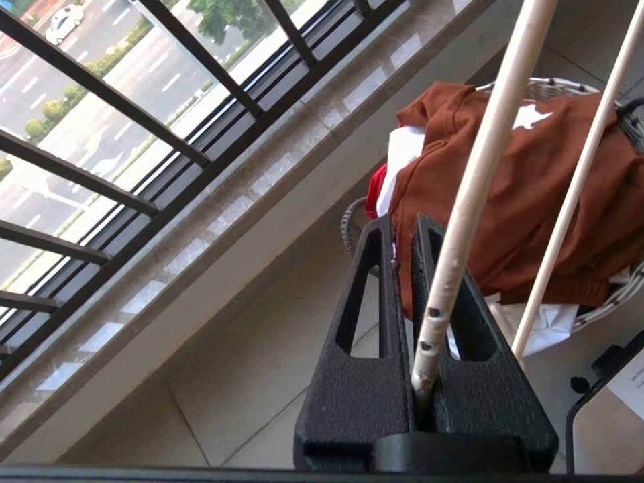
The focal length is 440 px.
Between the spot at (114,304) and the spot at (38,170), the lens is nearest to the spot at (38,170).
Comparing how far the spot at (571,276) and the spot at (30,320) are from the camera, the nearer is the spot at (571,276).
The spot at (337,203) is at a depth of 97 cm.
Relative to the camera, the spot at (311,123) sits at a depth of 80 cm.
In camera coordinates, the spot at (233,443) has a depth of 98 cm.
